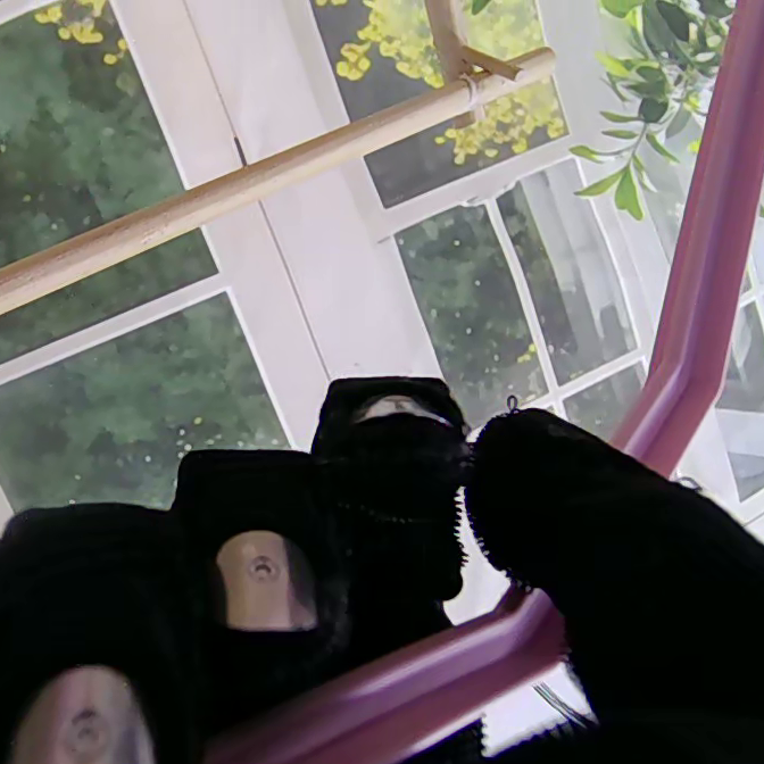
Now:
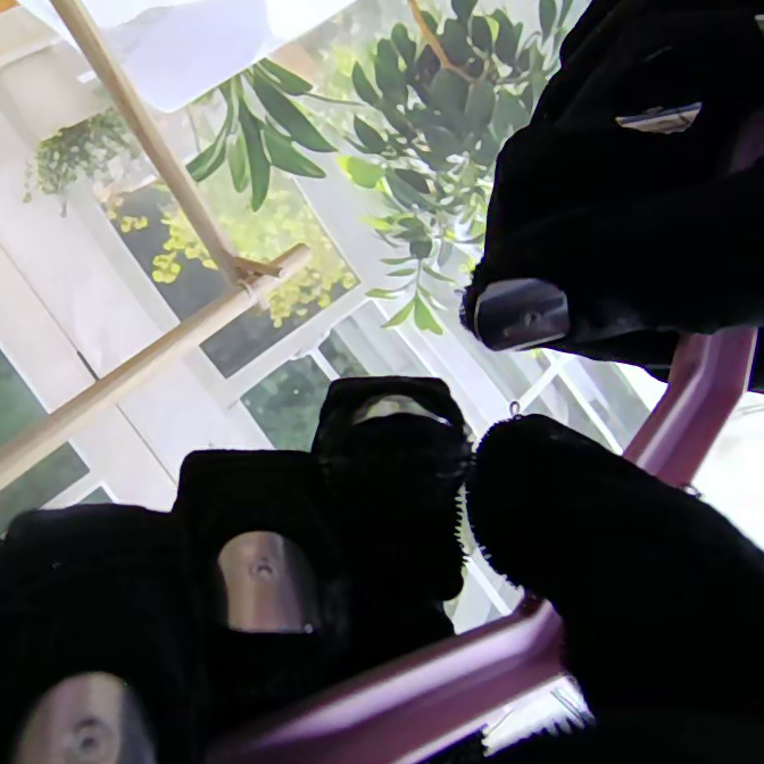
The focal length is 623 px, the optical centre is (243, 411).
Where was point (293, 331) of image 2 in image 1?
[475, 173]
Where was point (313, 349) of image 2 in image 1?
[490, 199]
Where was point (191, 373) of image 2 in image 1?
[349, 190]
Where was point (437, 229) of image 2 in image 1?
[680, 90]
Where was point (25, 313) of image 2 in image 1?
[189, 79]
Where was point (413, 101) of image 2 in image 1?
out of view
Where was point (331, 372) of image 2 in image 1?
[503, 232]
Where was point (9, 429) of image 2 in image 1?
[147, 207]
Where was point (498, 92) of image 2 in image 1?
out of view
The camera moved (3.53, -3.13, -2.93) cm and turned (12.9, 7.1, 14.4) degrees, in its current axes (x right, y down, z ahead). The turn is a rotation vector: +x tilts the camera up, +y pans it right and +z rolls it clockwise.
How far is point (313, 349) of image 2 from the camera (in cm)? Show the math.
Same point in image 1: (490, 199)
Lens distortion: small
With the camera's turn undone = (490, 199) rotated by (-12.9, -7.1, -14.4) degrees = (356, 310)
Shift in x = 356 − 313 = 43 px
Pixels from centre = 356 − 243 = 113 px
Depth = (focal length × move right − pixels from centre × move ahead) ÷ shift = (623 × 3.53 − 113 × (-2.93)) ÷ 43 = (2199.19 − (-331.09)) ÷ 43 = 2530.28 ÷ 43 = 58.8 cm
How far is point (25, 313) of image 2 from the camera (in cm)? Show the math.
Same point in image 1: (189, 79)
Lens distortion: small
With the camera's turn undone = (189, 79) rotated by (-12.9, -7.1, -14.4) degrees = (58, 266)
Shift in y = 266 − 313 = -47 px
Pixels from centre = 266 − 411 = -145 px
Depth = (focal length × move down − pixels from centre × move ahead) ÷ shift = (623 × (-3.13) − (-145) × (-2.93)) ÷ (-47) = (-1949.99 − 424.85) ÷ (-47) = -2374.84 ÷ (-47) = 50.5 cm
